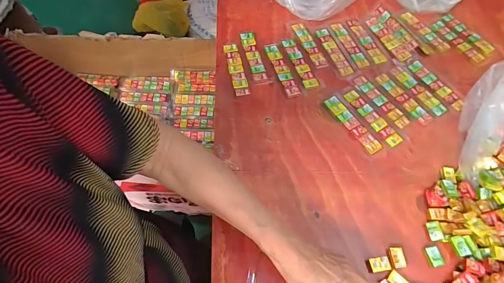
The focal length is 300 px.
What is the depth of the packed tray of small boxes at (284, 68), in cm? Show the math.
Edge pixels: (269, 44), (295, 96)
Real span ≈ 10.5 cm
Apparent span = sqrt((295 - 269)^2 + (96 - 44)^2) = 58 px
Distance = focal length * real span / apparent span = 300 * 10.5 / 58 = 54.3 cm
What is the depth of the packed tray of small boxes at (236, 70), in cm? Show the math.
Edge pixels: (228, 43), (243, 95)
Real span ≈ 9.7 cm
Apparent span = sqrt((243 - 228)^2 + (95 - 43)^2) = 54 px
Distance = focal length * real span / apparent span = 300 * 9.7 / 54 = 53.9 cm
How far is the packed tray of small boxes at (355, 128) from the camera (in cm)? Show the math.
Edge pixels: (327, 98), (377, 151)
Real span ≈ 12.1 cm
Apparent span = sqrt((377 - 327)^2 + (151 - 98)^2) = 73 px
Distance = focal length * real span / apparent span = 300 * 12.1 / 73 = 49.7 cm
